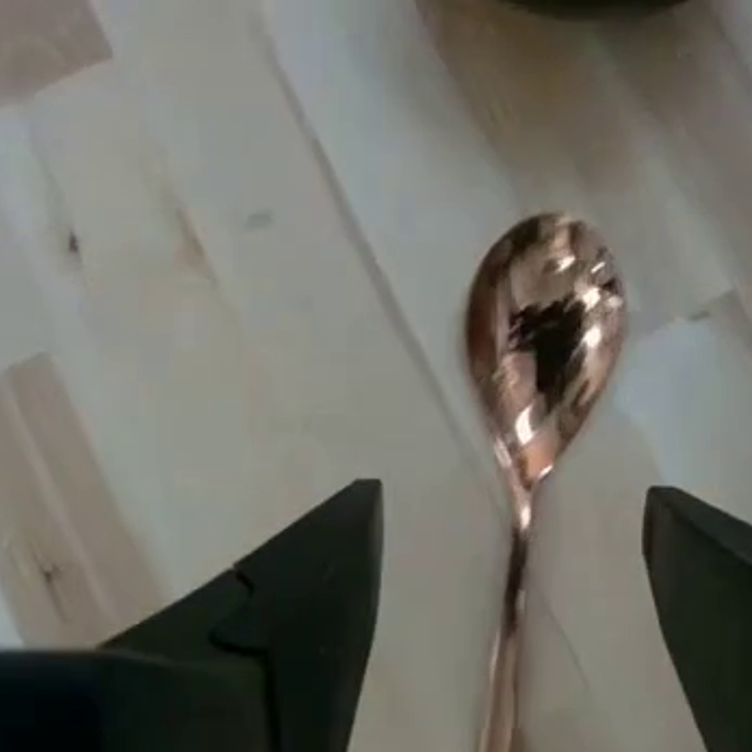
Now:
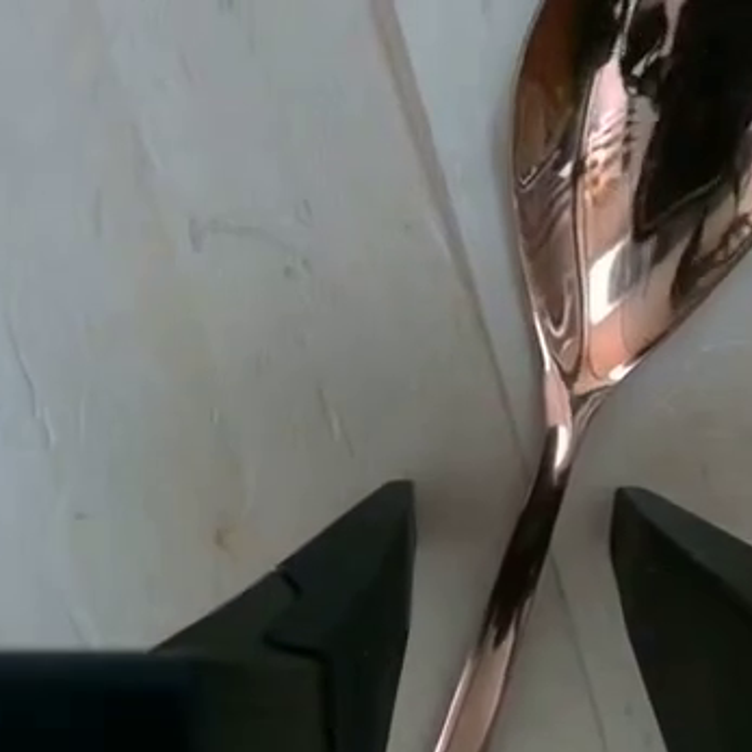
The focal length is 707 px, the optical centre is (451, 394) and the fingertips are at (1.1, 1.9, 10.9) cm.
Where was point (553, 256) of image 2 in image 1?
[504, 417]
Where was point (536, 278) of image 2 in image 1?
[496, 424]
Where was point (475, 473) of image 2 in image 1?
[476, 537]
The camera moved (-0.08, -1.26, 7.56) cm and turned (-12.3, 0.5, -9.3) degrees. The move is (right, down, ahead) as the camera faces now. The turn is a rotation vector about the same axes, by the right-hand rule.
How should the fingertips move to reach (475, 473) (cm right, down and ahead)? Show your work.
In image 1: (476, 537)
Lens distortion: small
Without the rotation = (476, 537) rotated by (12.3, -0.5, 9.3) degrees = (459, 386)
Shift in y = 386 - 473 = -87 px
Pixels from centre = 386 - 394 = -8 px
Depth = (focal length * move down - pixels from centre * move ahead) / shift = (707 * (-1.26) - (-8) * 7.56) / (-87) = (-890.82 - (-60.48)) / (-87) = -830.34 / (-87) = 9.5 cm
Right of the camera = (x - centre x) * depth / focal length = (475 - 451) * 9.5 / 707 = 0.3 cm
Down from the camera = (y - centre y) * depth / focal length = (473 - 394) * 9.5 / 707 = 1.1 cm
From the fingertips = (right, down, depth) - fingertips = (0.3, 1.1, 9.5) - (1.1, 1.9, 10.9) = (-0.8, -0.8, -1.4) cm
If I closed now, would that point be between the fingertips? maybe
